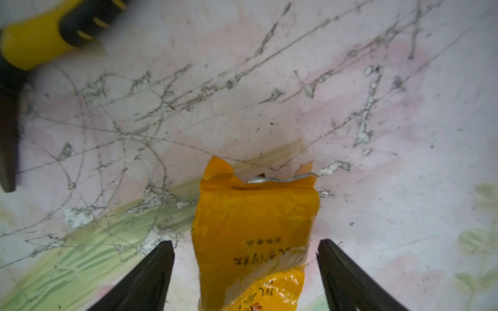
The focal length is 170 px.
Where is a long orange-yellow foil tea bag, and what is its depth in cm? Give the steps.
Pixel: (253, 223)
Endpoints: (192, 230), (306, 252)
Apparent size = √((306 - 192)² + (252 - 230)²) = 116 px
True size ≈ 5.6 cm
Depth = focal length · true size / apparent size = 170 · 5.6 / 116 = 8.2 cm
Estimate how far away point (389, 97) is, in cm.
9.2
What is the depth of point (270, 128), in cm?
9.6
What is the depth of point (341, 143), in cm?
9.8
